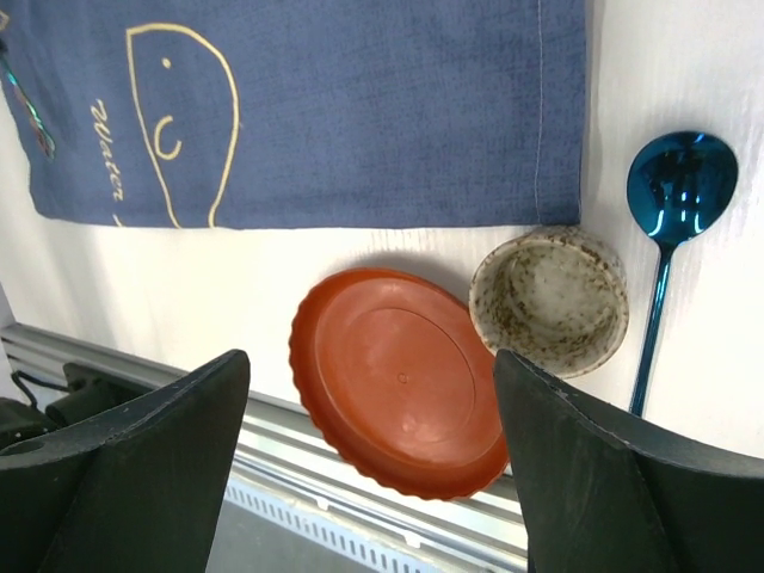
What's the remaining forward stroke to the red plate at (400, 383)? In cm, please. 8.2
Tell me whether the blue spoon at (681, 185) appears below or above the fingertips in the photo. above
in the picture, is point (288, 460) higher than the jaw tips no
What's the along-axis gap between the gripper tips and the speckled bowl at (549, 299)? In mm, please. 76
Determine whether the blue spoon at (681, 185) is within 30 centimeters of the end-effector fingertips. yes
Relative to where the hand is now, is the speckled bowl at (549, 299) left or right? right
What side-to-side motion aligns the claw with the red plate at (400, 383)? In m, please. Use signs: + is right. 0.017
